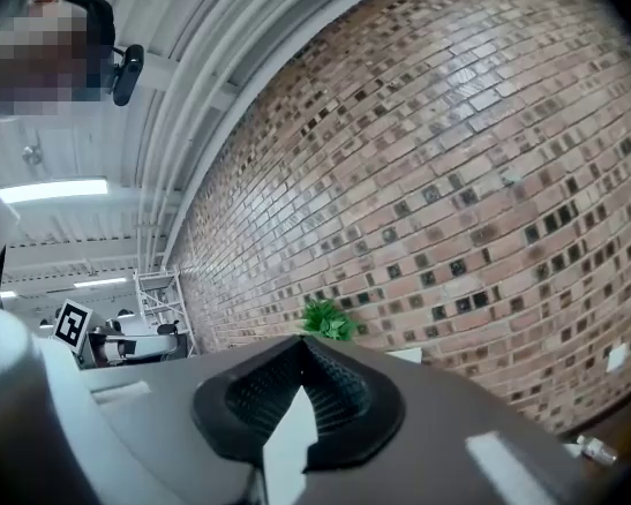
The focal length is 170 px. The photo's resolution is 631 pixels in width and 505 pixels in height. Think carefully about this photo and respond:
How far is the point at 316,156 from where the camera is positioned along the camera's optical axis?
70.9 cm

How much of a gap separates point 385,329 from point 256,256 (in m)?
0.778

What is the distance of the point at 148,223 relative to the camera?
1.865 meters

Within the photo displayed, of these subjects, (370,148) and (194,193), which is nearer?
(370,148)

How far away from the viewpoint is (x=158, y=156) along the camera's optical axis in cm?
117.5

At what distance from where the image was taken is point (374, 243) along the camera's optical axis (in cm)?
60.6

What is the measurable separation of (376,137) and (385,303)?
60.3 cm

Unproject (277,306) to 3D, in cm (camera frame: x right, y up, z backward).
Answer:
(-21.0, -29.9, -92.9)

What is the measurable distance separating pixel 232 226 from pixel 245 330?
30.20 inches

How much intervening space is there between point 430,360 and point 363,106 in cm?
97.8

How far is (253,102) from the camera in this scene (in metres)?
0.948

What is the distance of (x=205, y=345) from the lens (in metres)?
1.810

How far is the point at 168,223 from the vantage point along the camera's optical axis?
99.37 inches

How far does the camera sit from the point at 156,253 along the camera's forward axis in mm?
2848

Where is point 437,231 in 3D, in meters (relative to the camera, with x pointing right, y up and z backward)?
(0.380, 0.066, -0.483)

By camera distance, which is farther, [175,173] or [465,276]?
[175,173]

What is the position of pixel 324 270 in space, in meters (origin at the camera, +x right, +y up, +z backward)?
(0.039, -0.076, -0.734)

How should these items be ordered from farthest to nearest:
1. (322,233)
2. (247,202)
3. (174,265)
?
(174,265) > (247,202) > (322,233)

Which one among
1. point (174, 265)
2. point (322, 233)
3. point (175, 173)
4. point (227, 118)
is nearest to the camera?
point (322, 233)

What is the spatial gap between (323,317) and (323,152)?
67.4 centimetres

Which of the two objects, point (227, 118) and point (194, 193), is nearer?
point (227, 118)

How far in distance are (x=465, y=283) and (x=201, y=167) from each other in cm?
214.8

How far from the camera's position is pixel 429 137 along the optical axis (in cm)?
45.5
